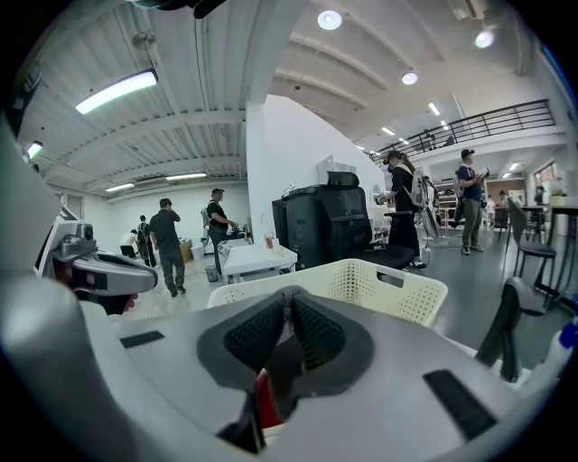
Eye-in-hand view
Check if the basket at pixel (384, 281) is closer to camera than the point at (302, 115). Yes
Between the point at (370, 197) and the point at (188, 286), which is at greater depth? The point at (370, 197)
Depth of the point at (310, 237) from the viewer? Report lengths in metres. 1.28 metres
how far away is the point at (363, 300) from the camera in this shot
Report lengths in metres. 0.31 metres
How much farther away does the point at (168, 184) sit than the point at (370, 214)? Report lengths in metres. 0.66 metres
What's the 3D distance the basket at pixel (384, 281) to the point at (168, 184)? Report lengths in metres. 5.74 metres
